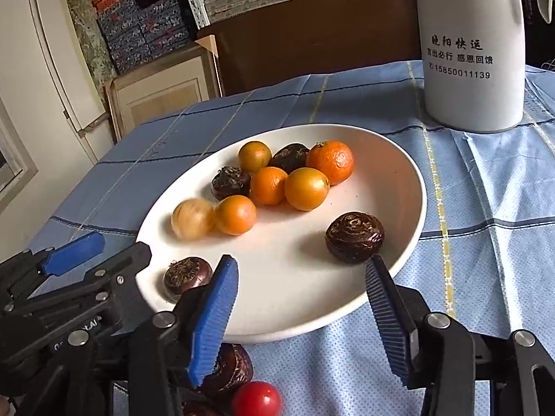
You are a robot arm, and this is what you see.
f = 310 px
Input: Suppose a radar at the camera lens pinged once. Would the echo off the white thermos jug arrive before the echo off the tomato near (258, 400)?
Output: no
Input: If this photo were mirrored horizontally, which would appear on the right, the tomato near (258, 400) or the white thermos jug?
Output: the tomato
Input: If this photo were mirrored by mistake, on which side of the white thermos jug would the tomato near (258, 400) appear, right or left?
Output: right
